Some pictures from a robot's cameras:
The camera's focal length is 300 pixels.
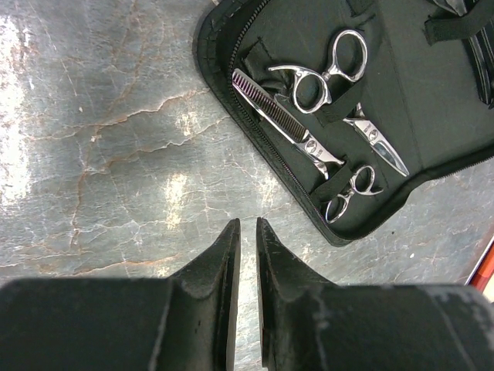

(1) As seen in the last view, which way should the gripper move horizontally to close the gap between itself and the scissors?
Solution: right
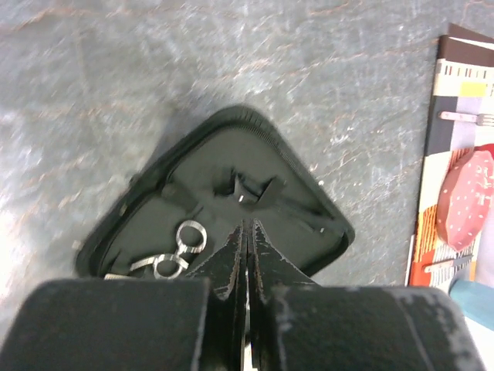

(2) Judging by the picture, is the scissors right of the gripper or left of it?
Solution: left
